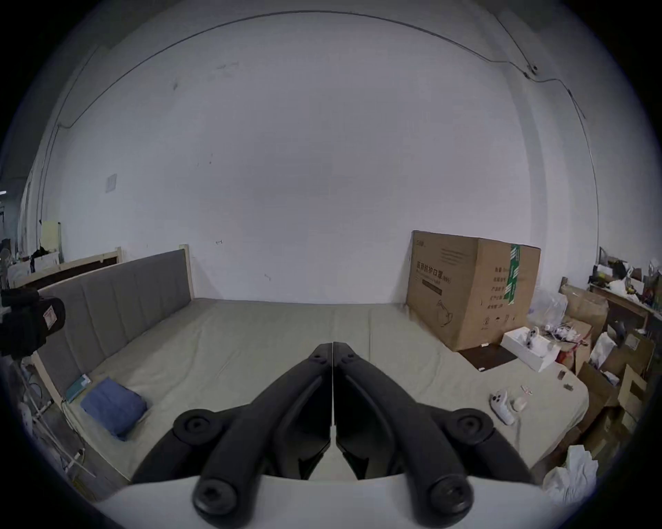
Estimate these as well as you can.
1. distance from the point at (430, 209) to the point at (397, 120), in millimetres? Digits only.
639
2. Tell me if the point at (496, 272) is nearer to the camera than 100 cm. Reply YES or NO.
YES
